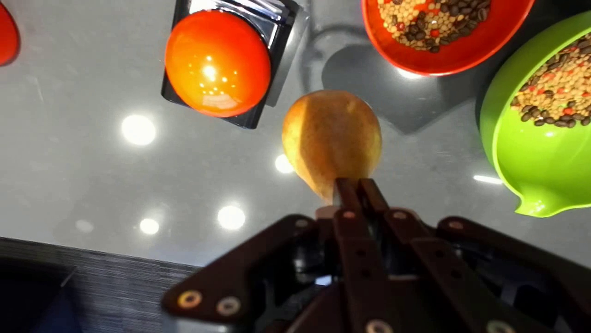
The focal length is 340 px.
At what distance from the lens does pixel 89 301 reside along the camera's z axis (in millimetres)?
2349

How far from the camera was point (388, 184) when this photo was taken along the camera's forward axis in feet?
1.47

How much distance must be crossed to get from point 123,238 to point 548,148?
0.60 meters

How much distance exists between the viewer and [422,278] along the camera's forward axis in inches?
3.74

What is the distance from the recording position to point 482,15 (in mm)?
314

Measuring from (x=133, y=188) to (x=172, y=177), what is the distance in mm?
66

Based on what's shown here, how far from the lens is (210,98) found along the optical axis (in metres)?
0.28

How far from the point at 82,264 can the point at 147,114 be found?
217.8 cm

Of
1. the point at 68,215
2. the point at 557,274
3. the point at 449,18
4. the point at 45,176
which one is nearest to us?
the point at 557,274

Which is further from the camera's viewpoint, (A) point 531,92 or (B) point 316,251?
(A) point 531,92

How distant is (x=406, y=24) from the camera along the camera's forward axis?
1.076ft

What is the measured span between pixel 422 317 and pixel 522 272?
41mm

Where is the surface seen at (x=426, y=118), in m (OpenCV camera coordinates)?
(0.151, -0.057, 0.394)

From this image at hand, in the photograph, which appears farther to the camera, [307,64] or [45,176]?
[45,176]

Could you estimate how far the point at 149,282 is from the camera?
7.223 ft

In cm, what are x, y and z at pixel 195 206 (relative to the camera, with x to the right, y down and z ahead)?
(-14.7, 5.7, 49.7)

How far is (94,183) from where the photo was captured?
0.49 m
